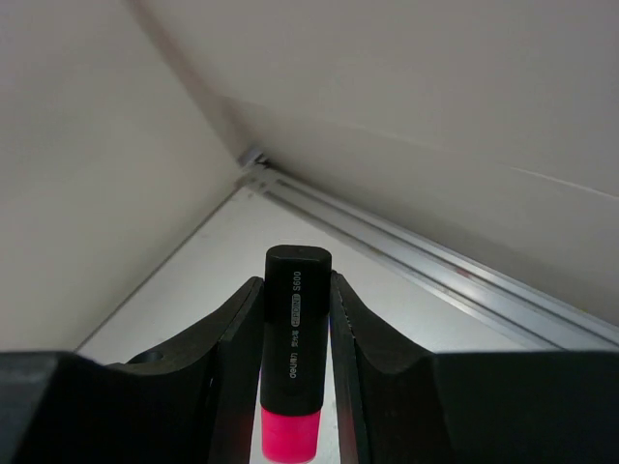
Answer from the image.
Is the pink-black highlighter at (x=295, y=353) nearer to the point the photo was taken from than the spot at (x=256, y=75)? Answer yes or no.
Yes.

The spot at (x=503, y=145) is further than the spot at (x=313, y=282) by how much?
16.2 centimeters.

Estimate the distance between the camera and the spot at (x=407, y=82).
31.7 centimeters.

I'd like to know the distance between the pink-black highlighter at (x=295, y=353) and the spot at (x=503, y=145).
25.1 centimeters.

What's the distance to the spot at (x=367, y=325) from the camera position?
9.3 centimeters.

